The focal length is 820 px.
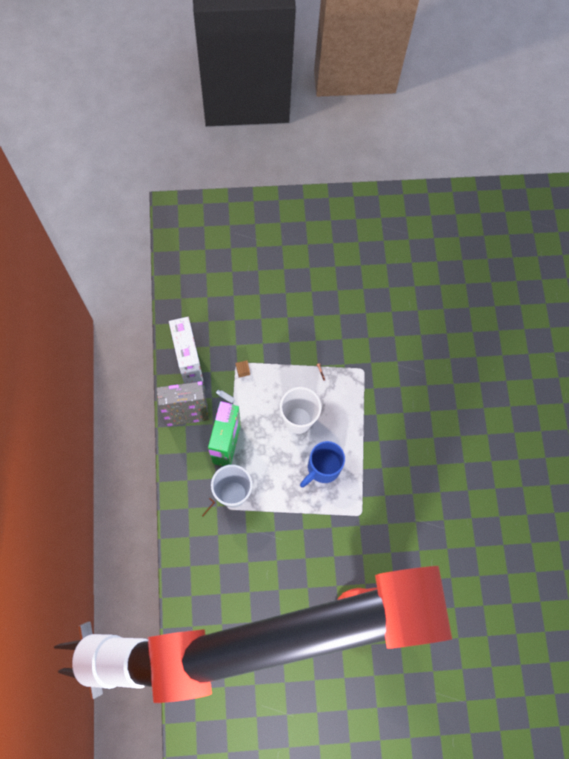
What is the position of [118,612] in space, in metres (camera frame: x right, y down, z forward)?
(-0.472, 0.664, 2.346)

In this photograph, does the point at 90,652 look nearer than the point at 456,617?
Yes

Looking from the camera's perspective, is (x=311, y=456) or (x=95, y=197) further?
(x=95, y=197)

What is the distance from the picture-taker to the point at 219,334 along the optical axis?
5.778 feet

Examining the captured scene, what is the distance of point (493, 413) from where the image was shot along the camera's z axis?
172.7 centimetres

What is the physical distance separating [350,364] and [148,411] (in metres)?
0.959

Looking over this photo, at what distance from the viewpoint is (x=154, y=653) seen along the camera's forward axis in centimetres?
109.5

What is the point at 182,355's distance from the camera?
1544 mm

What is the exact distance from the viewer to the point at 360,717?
1546 millimetres

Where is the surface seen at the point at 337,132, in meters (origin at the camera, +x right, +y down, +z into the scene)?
(0.182, -0.850, 2.830)

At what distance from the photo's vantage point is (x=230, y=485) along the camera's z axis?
1.661m

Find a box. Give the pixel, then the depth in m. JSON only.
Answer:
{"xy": [186, 350], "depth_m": 1.546}

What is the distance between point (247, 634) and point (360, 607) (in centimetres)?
16.2

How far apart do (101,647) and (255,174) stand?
1.932 m

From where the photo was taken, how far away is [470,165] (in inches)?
110.50

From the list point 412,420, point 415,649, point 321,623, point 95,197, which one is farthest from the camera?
point 95,197

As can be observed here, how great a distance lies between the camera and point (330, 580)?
63.67 inches

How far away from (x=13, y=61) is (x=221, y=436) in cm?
199.4

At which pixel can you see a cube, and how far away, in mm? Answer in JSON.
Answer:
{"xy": [242, 369], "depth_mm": 1711}
